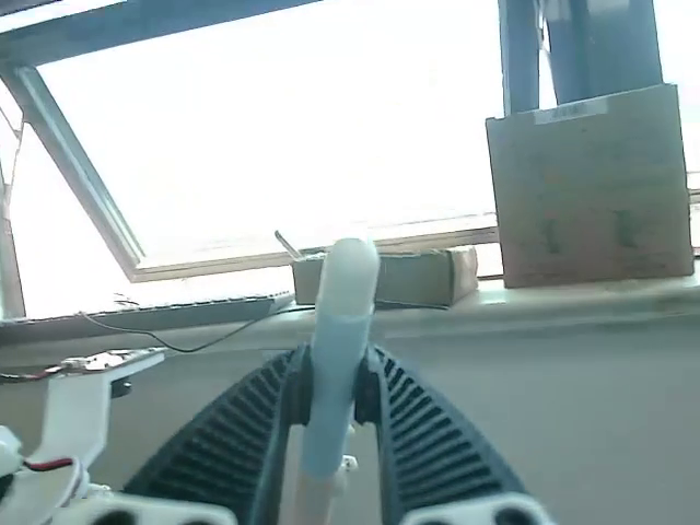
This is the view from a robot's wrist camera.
Prompt: In this image, is the surface at (315, 58) over 40cm away from the camera?
Response: yep

Prompt: How far away from the viewer does the surface at (69, 172) sit?
Response: 73.7cm

Prompt: How far does the camera sit from the surface at (387, 319)?
Response: 51.9cm

Prompt: Which is the more distant of the surface at (652, 330) and the surface at (474, 79)?
Response: the surface at (474, 79)

